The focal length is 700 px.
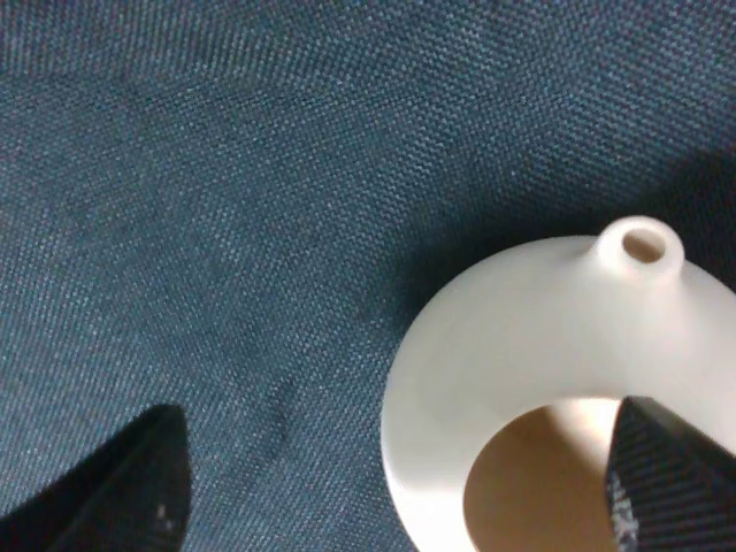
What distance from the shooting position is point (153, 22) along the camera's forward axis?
0.176 meters

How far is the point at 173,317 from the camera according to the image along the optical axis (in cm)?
20.1

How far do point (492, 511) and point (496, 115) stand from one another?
0.091m

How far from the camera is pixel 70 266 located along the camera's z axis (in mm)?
201

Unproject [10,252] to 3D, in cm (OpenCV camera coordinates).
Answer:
(-10.5, -0.8, 20.4)

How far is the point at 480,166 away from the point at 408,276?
0.113ft

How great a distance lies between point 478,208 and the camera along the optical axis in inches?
6.94

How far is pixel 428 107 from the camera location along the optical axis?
17.1 cm

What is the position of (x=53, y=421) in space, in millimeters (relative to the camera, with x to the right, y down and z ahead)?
(-101, 44, 221)

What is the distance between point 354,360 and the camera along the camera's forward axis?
0.643 feet

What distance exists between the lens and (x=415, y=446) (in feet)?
0.469

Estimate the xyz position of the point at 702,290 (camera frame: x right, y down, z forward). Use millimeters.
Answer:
(62, 2, 134)

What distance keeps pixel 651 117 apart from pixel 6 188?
0.171 metres

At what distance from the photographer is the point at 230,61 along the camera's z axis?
0.175 metres

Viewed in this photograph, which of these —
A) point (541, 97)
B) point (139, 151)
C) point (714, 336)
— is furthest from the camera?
point (139, 151)

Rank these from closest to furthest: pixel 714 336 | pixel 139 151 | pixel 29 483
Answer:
pixel 714 336
pixel 139 151
pixel 29 483

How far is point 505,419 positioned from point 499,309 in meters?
0.022

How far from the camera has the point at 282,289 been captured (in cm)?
19.3

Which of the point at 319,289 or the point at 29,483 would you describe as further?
the point at 29,483

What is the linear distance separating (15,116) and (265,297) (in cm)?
8.2

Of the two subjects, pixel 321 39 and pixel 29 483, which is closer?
pixel 321 39

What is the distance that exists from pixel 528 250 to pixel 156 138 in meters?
0.102

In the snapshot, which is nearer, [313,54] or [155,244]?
[313,54]
